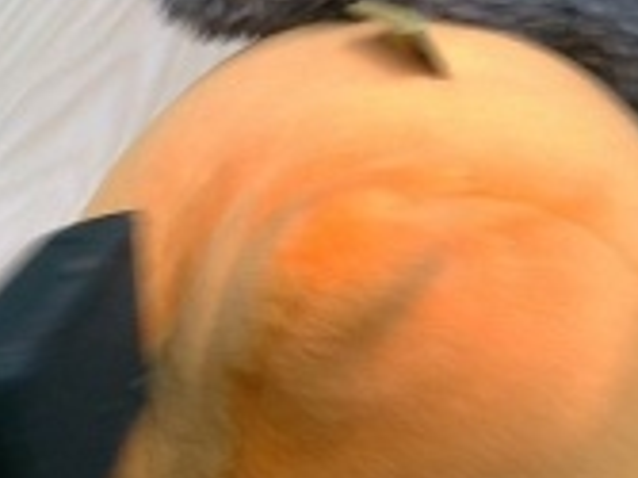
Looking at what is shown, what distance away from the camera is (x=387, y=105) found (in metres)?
0.11

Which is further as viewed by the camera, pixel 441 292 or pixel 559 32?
pixel 559 32

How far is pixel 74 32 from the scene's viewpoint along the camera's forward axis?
0.32 m

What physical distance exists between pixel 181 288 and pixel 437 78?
0.04m

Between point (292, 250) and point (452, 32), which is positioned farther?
point (452, 32)

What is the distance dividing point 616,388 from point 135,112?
22.9 centimetres

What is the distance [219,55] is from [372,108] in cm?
20.8

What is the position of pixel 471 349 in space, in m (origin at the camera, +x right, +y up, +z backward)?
(0.015, -0.011, -0.080)

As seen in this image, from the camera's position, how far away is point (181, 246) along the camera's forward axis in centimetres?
9.5

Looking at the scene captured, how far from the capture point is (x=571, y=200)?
8.7 cm

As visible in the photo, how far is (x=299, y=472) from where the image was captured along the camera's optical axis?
0.268 ft

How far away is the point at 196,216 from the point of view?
97 millimetres

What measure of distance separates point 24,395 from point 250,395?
0.03 metres

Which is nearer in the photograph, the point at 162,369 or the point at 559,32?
the point at 162,369

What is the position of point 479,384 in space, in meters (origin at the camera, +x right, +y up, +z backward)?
(0.015, -0.014, -0.079)

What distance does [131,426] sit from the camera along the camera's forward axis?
3.50 inches

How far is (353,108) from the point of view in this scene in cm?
10.9

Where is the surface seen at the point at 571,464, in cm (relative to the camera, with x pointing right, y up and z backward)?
(2.4, -2.1, -7.9)

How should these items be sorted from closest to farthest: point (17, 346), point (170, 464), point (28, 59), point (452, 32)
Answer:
point (17, 346) < point (170, 464) < point (452, 32) < point (28, 59)

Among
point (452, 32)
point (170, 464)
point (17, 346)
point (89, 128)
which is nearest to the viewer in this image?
point (17, 346)

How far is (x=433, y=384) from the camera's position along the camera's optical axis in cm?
7.9

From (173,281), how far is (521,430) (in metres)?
0.04
